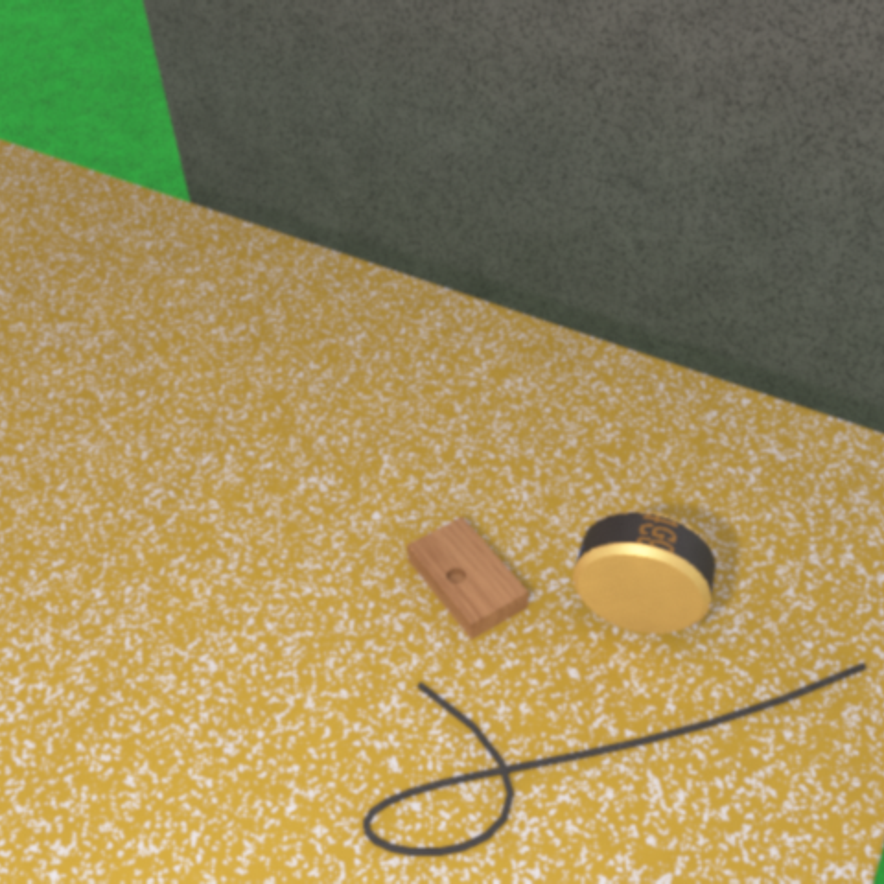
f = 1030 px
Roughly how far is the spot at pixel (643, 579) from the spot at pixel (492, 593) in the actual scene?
~10.2 centimetres

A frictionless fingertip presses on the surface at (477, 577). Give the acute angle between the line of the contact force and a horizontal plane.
~90°

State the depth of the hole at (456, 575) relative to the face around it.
~0.7 centimetres

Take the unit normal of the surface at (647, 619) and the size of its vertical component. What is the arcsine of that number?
~0°

